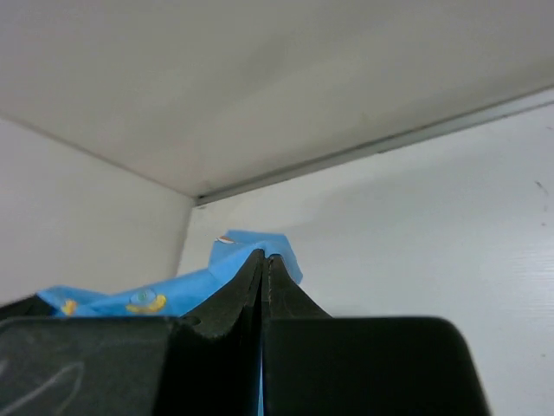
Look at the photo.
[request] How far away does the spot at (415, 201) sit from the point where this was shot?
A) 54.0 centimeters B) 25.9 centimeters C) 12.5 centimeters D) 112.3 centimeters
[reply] A)
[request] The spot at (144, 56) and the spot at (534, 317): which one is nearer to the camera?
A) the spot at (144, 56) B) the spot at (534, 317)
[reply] B)
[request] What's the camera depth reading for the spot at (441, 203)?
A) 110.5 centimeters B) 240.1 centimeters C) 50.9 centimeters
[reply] C)
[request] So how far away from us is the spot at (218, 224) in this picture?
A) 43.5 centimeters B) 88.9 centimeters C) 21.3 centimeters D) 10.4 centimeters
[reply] B)
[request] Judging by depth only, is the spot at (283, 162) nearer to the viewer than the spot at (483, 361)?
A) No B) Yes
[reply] A)
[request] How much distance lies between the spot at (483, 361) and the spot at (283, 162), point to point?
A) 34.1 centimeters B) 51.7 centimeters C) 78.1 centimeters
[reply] B)
